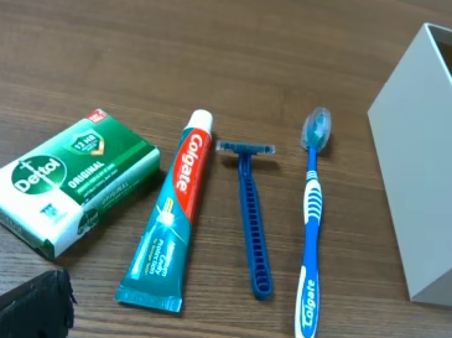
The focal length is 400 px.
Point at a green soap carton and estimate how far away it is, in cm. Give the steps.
Pixel: (47, 196)
Edges: (8, 227), (127, 129)
Span in the image = √((127 − 8)² + (227 − 129)²) = 154 px
True span ≈ 8.6 cm
Depth = focal length × true span ÷ span in the image = 400 × 8.6 ÷ 154 = 22.3 cm
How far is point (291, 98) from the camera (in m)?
0.375
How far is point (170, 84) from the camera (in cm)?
34.2
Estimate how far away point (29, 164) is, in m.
0.221
